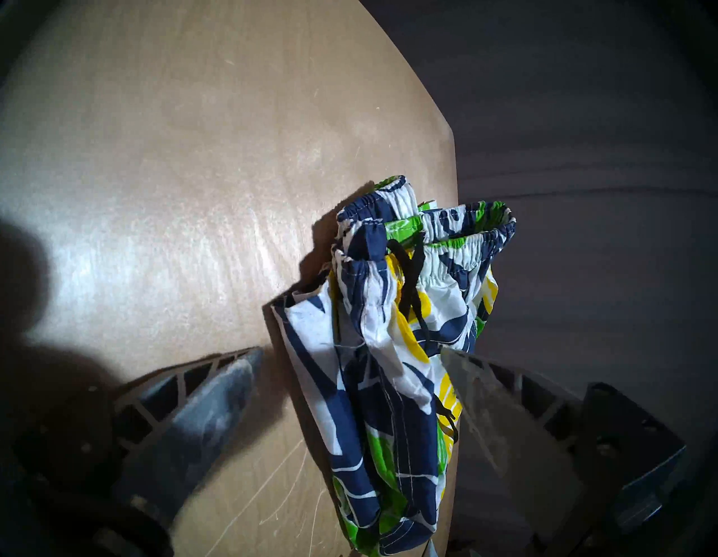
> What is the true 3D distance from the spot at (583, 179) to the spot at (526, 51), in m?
0.485 m
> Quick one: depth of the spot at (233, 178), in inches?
4.2 in
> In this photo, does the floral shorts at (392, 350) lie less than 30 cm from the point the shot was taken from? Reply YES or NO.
YES
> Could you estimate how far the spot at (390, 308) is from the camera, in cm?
13.7 cm
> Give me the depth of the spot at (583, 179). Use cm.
76.6 cm
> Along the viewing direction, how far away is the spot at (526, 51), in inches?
30.0 in
